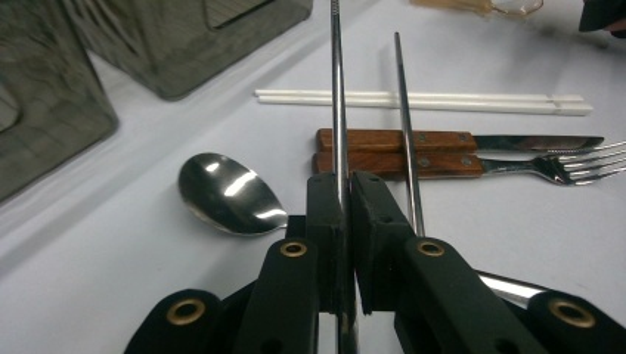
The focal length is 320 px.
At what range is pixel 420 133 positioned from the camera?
19.1cm

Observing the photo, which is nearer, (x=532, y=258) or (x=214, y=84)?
(x=532, y=258)

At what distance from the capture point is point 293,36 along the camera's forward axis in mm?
246

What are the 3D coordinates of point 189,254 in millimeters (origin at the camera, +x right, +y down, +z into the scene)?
(-55, 35, 143)

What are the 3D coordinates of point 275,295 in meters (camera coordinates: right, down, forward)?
(-0.007, 0.021, 0.057)

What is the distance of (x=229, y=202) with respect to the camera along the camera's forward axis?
0.475 ft

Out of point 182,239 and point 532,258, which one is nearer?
point 182,239

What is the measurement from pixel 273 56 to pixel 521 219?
0.19 meters

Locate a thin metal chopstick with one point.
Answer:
(337, 103)

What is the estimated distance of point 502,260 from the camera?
164 mm

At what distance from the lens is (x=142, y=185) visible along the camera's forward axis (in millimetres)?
158

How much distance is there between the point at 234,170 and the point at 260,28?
0.394 feet

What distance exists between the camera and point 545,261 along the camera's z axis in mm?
166

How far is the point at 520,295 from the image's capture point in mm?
147

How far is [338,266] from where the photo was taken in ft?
0.26

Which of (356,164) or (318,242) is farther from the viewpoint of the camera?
(356,164)

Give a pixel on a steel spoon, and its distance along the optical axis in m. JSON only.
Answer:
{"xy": [231, 193], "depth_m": 0.146}

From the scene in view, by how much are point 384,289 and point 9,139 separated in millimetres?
157

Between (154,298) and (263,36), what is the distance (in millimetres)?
180
